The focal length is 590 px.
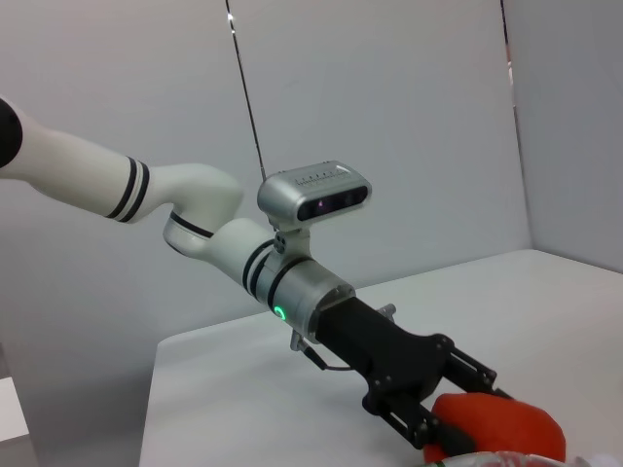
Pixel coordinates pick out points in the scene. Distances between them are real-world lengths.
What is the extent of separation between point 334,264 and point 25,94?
473mm

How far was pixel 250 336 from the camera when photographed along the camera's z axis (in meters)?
0.777

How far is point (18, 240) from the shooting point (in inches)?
30.57

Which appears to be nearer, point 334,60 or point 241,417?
point 241,417

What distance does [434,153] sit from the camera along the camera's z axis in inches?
35.32

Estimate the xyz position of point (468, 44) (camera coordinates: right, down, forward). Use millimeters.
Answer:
(223, -283, 881)

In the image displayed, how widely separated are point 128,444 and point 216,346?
23.0 cm

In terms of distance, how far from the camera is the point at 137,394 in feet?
2.776

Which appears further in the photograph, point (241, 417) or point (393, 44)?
point (393, 44)

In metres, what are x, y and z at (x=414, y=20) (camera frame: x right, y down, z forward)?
(0.139, -0.309, 0.857)

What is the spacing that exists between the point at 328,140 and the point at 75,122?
13.43 inches

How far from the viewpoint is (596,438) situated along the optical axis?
42.4 cm

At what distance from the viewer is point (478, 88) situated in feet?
2.937

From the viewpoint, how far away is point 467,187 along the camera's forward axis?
0.918 m

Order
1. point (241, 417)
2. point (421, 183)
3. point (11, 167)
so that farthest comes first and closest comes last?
point (421, 183)
point (241, 417)
point (11, 167)

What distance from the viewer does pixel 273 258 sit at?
0.501 meters

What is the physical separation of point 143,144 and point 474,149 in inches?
19.24

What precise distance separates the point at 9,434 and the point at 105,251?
0.925 ft

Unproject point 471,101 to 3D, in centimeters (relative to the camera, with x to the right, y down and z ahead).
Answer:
(23.2, -20.2, 89.6)

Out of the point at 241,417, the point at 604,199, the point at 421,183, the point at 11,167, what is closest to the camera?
the point at 11,167

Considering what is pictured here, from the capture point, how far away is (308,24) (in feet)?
2.707

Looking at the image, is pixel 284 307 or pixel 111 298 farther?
pixel 111 298

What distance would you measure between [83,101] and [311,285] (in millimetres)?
474
